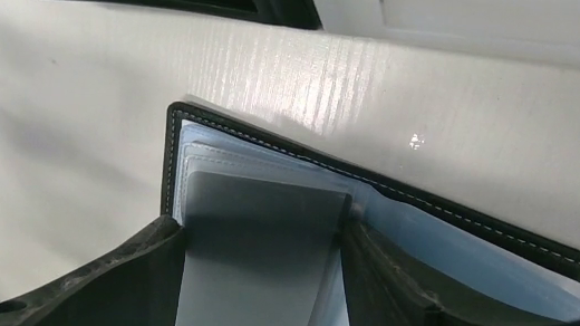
Work out how far the grey credit card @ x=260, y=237 is from the camera's viewpoint. Give it in centimetres. Return JSON.
Answer:
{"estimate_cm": 14.9}
